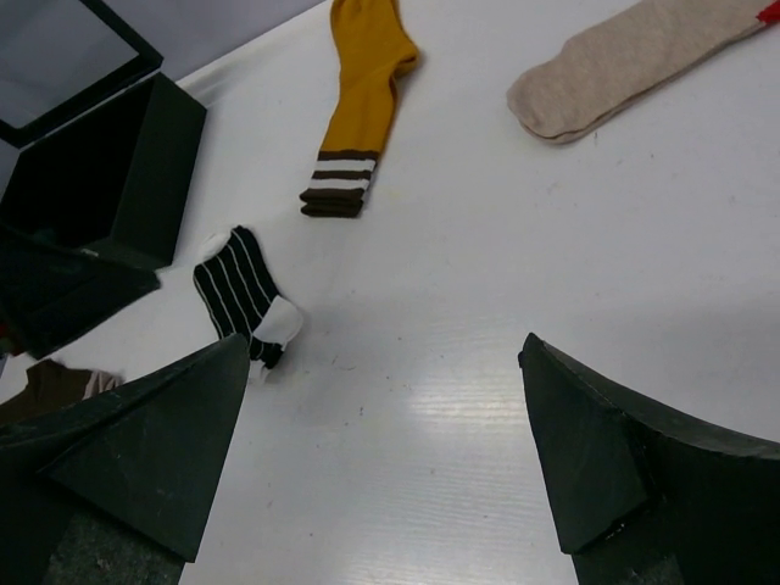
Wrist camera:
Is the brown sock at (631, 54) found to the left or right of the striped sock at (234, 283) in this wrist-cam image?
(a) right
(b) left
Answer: (a) right
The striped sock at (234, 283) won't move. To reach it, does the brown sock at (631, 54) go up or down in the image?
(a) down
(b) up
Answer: (a) down
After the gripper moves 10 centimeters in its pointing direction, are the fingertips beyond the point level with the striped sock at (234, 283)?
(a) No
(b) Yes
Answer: (a) No
